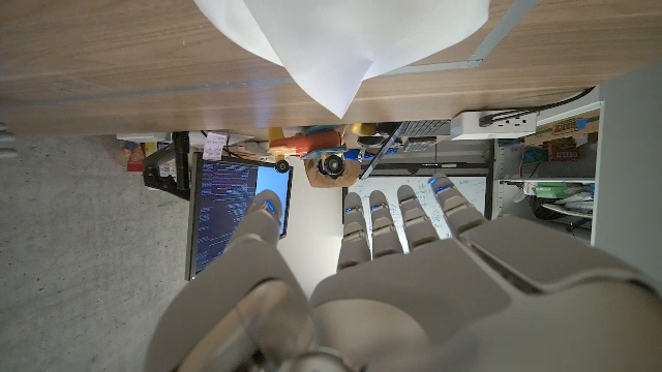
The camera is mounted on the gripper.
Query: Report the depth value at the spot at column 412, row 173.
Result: 196.1 centimetres
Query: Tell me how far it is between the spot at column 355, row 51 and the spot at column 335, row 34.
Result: 2.2 centimetres
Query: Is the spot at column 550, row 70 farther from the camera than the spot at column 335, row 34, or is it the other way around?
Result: The spot at column 550, row 70
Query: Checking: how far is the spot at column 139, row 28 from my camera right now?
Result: 21.8 centimetres
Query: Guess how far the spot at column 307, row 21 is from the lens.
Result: 14.5 centimetres
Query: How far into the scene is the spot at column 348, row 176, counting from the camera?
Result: 199.6 centimetres
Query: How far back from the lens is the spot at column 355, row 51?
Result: 17.3 centimetres
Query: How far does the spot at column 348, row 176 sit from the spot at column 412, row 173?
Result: 54.8 centimetres
